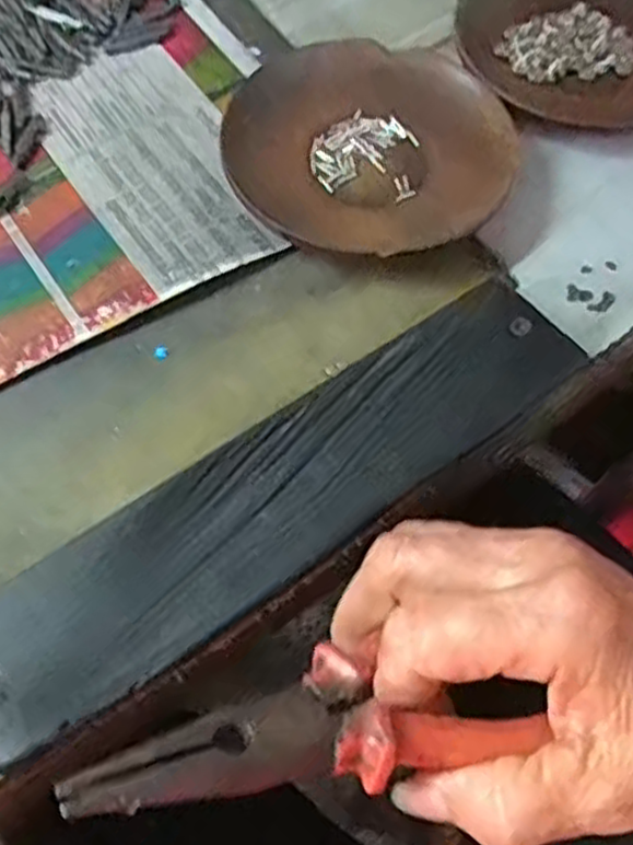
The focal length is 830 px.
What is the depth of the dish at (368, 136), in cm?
33.5
